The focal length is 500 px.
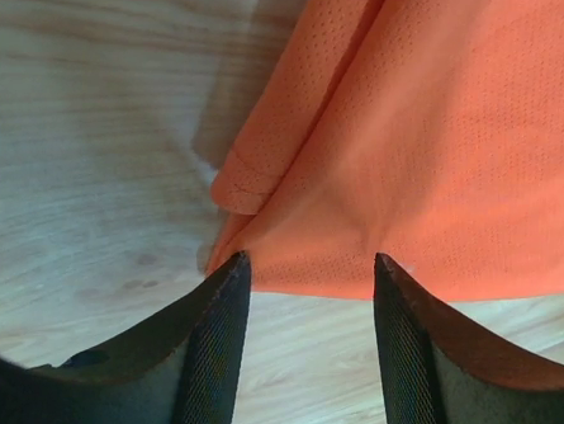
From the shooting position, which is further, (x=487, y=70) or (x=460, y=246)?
(x=460, y=246)

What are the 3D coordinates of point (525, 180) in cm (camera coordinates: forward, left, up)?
(16.8, -8.6, 1.1)

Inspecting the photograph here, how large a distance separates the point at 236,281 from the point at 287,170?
3.1 centimetres

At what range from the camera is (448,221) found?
0.170 m

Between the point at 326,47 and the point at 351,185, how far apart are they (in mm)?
46

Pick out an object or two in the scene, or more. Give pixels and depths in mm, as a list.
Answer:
- orange t-shirt (508,80): 133 mm

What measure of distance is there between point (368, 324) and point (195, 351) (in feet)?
0.501

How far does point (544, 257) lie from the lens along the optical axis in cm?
22.3

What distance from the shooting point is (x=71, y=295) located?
142mm

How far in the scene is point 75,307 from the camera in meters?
0.147

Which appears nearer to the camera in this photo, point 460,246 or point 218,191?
point 218,191

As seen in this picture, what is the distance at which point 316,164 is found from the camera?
0.126 meters

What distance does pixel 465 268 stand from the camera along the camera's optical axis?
20.2 cm

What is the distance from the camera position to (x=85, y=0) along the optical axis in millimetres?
88

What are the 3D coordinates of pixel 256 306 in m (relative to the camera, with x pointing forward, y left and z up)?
(0.179, 0.009, -0.034)

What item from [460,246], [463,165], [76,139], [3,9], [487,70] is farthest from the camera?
[460,246]

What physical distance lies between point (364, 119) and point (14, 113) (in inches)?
2.96

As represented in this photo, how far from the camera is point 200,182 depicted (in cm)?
12.8
